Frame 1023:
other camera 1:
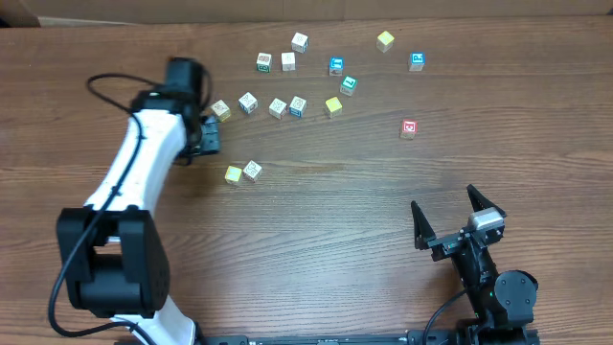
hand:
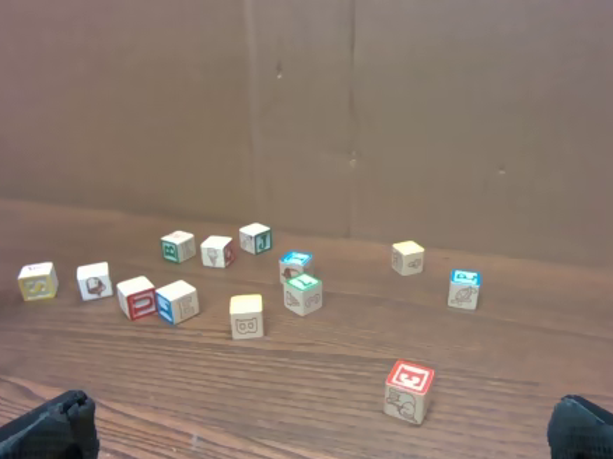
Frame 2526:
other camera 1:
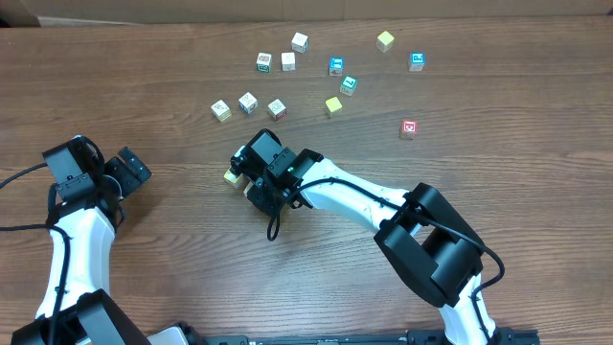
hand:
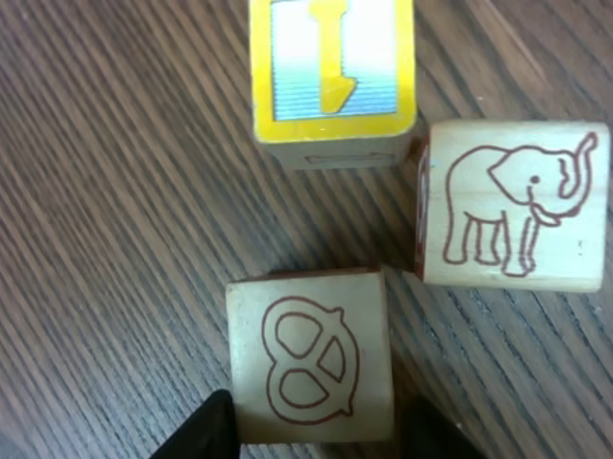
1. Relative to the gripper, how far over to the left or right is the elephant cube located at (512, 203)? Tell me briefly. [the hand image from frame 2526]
Should be 3.1 cm to the right.
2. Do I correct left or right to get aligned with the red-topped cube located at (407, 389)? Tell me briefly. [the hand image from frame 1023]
My answer: right.
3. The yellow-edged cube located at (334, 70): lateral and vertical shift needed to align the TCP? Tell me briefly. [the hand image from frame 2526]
The offset is 0.1 cm to the right and 6.7 cm up.
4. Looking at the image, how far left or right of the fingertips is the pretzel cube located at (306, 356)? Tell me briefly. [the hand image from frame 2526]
0.4 cm to the left, approximately.
